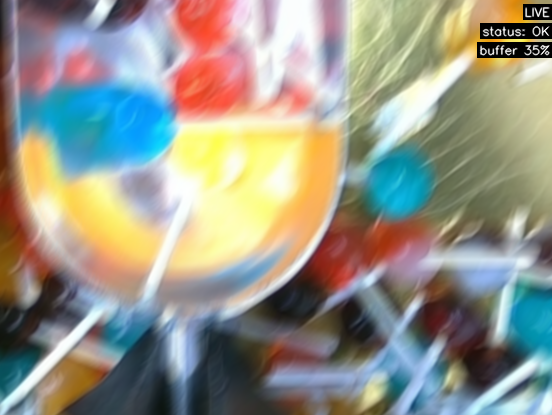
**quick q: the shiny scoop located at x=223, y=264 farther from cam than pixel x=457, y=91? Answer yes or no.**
no

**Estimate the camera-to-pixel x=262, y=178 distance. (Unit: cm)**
12.2 centimetres

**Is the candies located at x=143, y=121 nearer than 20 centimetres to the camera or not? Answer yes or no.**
yes

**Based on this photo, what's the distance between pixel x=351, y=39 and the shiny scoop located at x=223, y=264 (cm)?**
6.5 centimetres

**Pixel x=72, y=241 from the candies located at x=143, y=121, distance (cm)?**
2.5 centimetres

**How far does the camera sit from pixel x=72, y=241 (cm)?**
11.3 centimetres

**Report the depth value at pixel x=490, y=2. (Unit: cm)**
14.8 centimetres

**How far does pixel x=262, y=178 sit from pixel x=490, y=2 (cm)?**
6.6 centimetres

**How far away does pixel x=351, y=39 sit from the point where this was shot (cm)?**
15.4 centimetres

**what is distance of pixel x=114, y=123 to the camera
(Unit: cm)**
11.9 centimetres

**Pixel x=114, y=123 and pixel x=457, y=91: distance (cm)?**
7.8 centimetres

